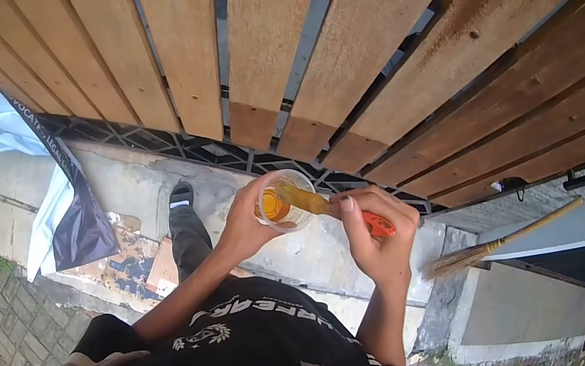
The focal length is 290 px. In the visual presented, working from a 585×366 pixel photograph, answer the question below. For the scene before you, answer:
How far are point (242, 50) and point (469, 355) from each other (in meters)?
2.263

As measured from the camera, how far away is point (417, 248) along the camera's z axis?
151.7cm

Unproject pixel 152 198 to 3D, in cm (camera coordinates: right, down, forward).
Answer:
(-68.0, 6.4, 130.7)

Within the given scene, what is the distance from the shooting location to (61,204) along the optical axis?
3.895ft

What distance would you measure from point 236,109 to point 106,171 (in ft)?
3.128

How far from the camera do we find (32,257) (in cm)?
109.2

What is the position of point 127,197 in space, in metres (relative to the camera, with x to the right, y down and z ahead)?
(-0.824, 0.060, 1.297)

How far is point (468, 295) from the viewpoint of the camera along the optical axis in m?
1.595

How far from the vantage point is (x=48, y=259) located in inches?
45.12

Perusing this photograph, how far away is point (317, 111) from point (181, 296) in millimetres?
547

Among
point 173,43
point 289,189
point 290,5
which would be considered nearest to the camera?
point 289,189

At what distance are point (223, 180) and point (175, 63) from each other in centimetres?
84.6

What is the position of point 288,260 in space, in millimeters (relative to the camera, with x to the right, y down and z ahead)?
(-16, 378, 1403)

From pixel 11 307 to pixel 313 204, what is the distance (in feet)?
6.680

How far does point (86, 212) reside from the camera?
1.219 m

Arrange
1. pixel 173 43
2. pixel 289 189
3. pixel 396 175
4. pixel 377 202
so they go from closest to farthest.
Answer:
1. pixel 377 202
2. pixel 289 189
3. pixel 173 43
4. pixel 396 175

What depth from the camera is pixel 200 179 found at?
136.2 centimetres

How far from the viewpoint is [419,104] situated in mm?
601

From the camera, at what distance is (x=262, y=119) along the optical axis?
84.3 cm

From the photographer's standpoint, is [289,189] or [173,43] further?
[173,43]

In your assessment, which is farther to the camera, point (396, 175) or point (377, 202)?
point (396, 175)

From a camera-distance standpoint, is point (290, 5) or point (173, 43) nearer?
point (290, 5)

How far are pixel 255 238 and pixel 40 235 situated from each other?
1.486 m
